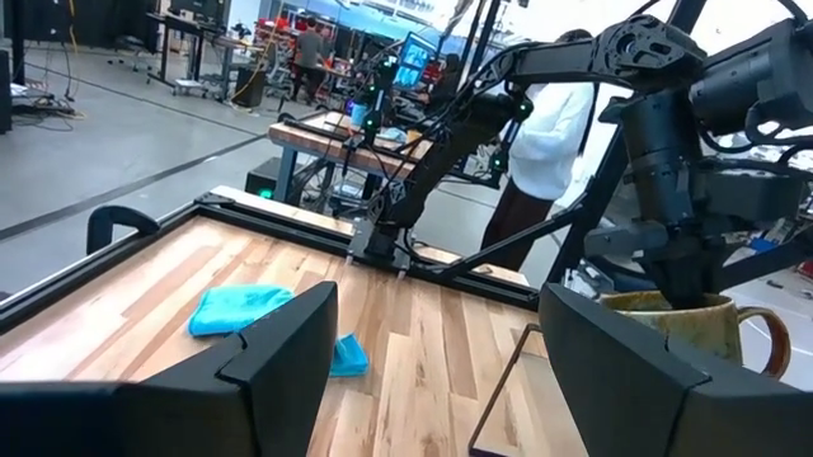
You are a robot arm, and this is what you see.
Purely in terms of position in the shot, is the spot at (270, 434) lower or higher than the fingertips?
The spot at (270, 434) is lower in the shot.
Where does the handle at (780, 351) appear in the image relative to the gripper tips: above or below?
The handle at (780, 351) appears below the gripper tips in the image.
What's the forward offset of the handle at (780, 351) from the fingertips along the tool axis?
Close to 187 millimeters.
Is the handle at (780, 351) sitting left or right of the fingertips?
Pretty sure it's right.
